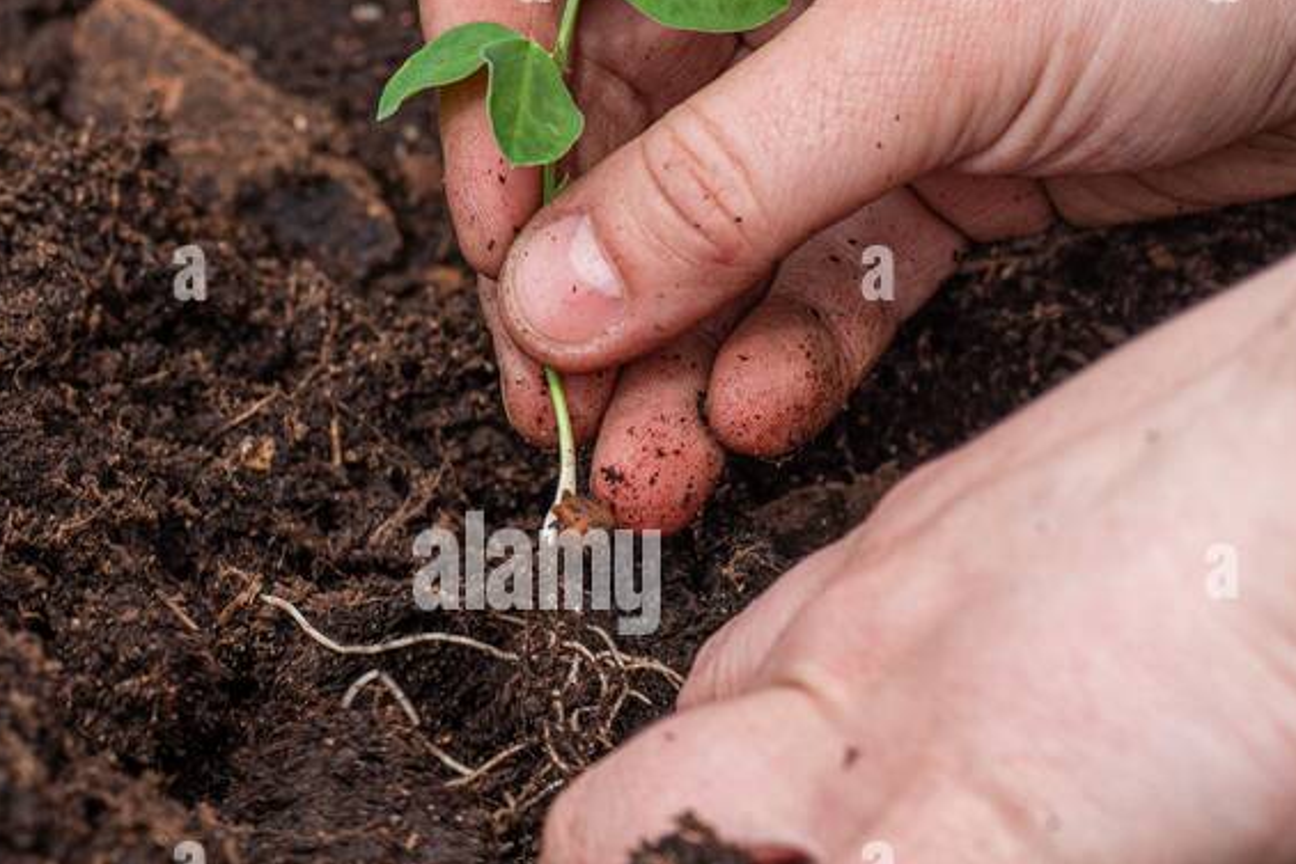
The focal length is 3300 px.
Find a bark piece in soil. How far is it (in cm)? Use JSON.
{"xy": [228, 131], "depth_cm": 51.6}
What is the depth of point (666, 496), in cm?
45.2
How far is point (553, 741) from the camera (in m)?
0.427
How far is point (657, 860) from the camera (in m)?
0.372
